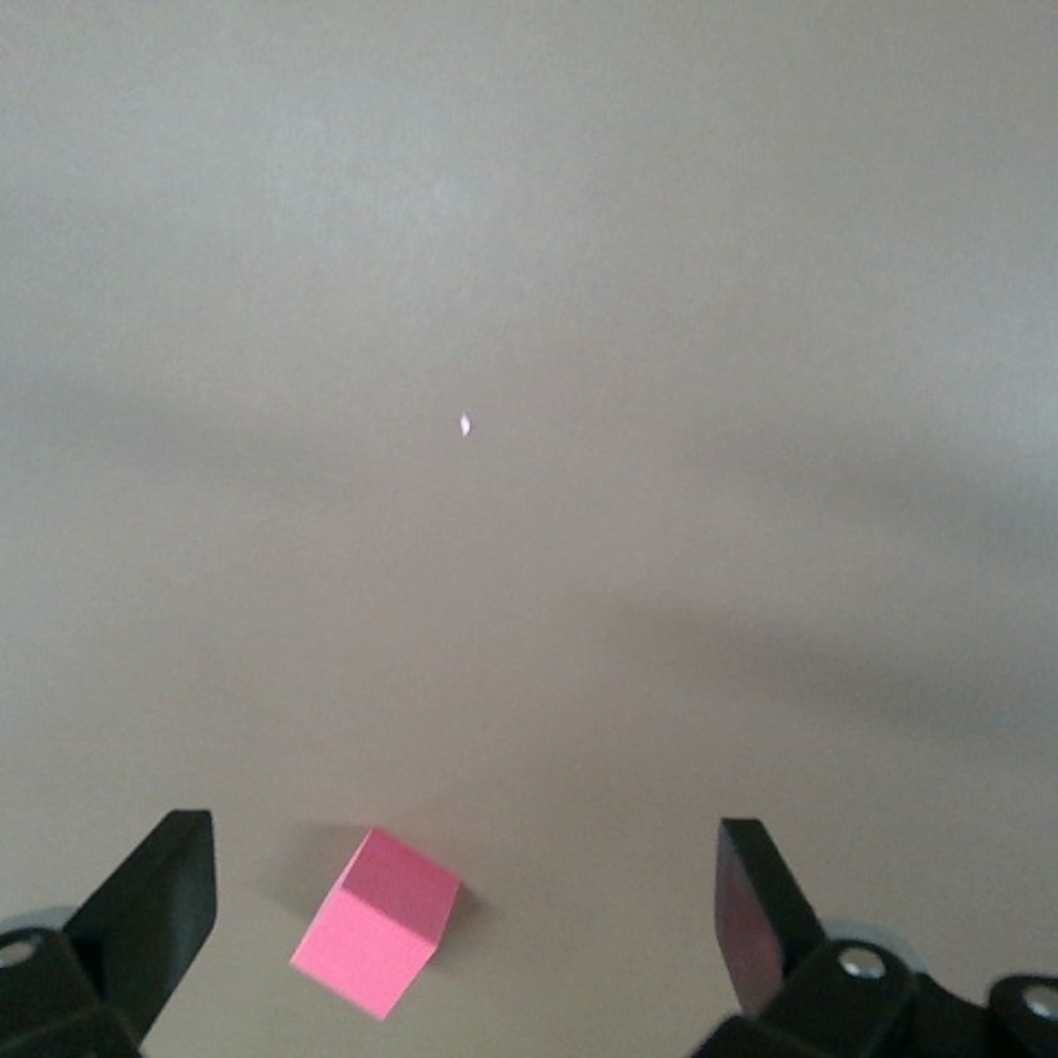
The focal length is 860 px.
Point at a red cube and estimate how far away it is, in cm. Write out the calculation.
Location: (378, 922)
Endpoints: (329, 894), (431, 956)
Size in pixels = √((431 − 329)² + (956 − 894)²) = 119 px
Real size ≈ 6.2 cm
Depth = focal length × real size / size in pixels = 860 × 6.2 / 119 = 44.8 cm
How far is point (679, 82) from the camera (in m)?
0.378
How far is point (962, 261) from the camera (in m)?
0.380
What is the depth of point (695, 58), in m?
0.375
